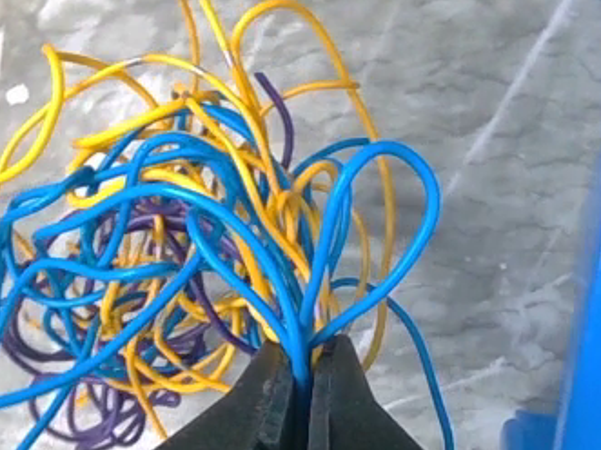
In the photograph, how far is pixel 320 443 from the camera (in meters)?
0.089

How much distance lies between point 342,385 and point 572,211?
0.139m

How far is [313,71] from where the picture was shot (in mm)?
243

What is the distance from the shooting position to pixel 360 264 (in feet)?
0.783

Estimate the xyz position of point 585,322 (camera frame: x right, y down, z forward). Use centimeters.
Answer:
(4.5, 1.5, 12.1)

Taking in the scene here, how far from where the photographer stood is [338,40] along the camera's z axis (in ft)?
0.791

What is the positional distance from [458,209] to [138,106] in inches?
4.20

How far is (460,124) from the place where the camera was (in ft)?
0.764

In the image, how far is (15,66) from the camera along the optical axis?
0.875 ft

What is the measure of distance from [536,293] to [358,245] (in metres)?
0.055

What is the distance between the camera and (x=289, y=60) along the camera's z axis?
0.803 feet

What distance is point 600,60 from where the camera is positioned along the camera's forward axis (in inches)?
8.79

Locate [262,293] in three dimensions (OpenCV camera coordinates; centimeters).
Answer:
(-0.7, 1.2, 14.0)

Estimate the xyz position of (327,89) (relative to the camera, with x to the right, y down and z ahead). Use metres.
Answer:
(0.009, -0.041, 0.242)

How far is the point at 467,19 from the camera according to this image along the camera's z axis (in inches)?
9.14
